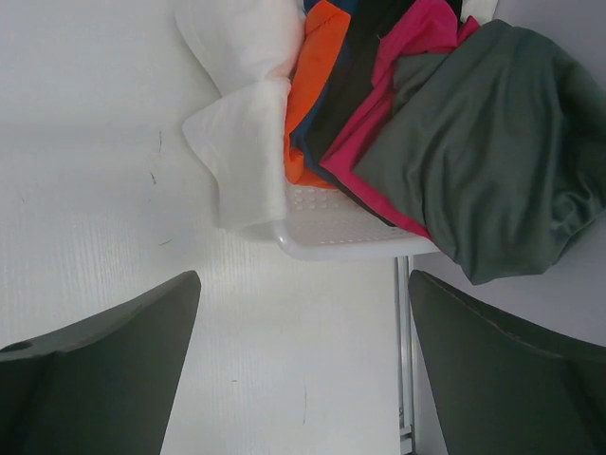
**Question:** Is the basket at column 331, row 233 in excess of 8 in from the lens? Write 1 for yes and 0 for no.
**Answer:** 1

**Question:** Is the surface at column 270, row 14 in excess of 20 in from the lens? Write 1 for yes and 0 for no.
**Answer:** 0

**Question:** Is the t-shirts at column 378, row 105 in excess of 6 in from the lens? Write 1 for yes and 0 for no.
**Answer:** 1

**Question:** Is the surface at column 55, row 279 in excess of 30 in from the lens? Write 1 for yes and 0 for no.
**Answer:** 0

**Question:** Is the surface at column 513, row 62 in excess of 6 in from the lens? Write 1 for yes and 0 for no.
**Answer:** 1

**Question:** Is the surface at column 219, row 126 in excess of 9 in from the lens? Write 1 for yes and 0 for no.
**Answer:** 1

